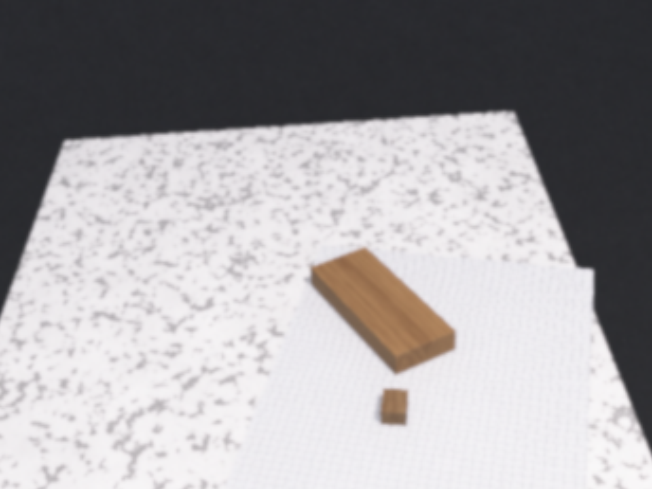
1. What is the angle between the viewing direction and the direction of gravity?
Approximately 55 degrees.
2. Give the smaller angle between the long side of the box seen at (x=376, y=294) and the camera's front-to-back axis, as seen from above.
Approximately 28 degrees.
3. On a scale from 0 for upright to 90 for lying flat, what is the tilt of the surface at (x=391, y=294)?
Approximately 90 degrees.
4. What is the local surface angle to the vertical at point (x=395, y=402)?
Approximately 89 degrees.
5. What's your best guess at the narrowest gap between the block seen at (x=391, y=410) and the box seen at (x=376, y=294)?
Approximately 33 mm.
